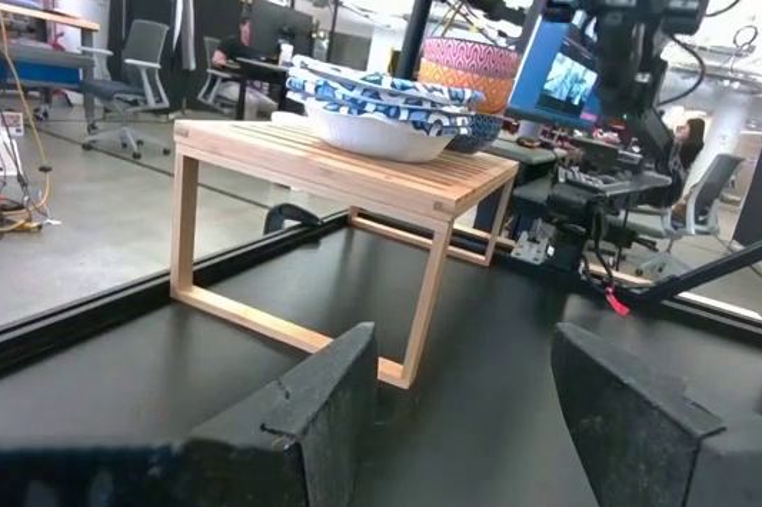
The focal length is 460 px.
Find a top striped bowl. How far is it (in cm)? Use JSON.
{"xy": [475, 57], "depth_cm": 50.8}
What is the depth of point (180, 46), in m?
4.02
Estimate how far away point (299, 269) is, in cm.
57.4
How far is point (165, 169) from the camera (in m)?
3.84
